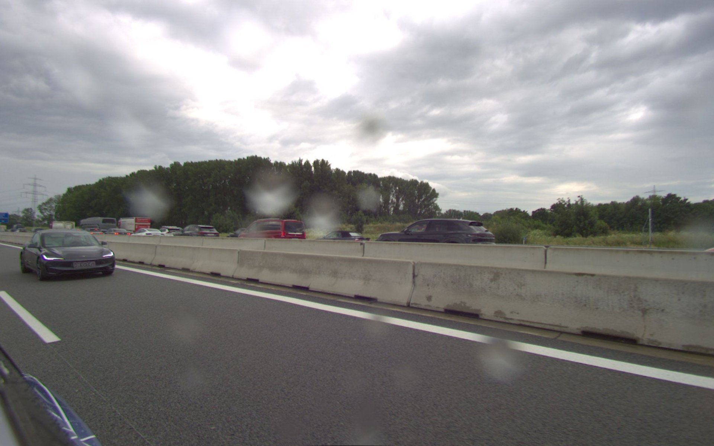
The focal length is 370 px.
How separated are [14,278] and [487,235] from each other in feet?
49.8

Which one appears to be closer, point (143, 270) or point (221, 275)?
point (221, 275)

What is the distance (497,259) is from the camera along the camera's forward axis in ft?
33.6

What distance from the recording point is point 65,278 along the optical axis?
11.0 m

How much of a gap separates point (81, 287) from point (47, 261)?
465 centimetres

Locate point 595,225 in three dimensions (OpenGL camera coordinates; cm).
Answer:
(3002, -39, -4572)

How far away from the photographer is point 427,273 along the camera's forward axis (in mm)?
6665

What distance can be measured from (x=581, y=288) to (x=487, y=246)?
540 centimetres

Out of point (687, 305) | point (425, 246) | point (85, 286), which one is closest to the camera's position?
point (687, 305)

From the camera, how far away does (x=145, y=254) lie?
1540cm

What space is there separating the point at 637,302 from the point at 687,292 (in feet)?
1.62

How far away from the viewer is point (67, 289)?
908 centimetres

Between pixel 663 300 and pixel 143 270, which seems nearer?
pixel 663 300

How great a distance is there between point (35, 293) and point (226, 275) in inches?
170

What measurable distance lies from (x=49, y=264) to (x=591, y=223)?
51.6 metres

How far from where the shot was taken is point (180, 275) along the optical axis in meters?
11.9

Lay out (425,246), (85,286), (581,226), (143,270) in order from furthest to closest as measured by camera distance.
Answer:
(581,226)
(143,270)
(425,246)
(85,286)

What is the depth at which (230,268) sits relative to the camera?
35.9ft

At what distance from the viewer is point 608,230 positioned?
5018cm

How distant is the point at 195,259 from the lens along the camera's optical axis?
1251cm

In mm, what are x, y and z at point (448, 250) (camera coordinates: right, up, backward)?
(2934, -838, -11189)

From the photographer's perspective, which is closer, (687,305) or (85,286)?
(687,305)

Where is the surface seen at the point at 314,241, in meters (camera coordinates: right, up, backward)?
(-1.49, -0.79, -15.10)
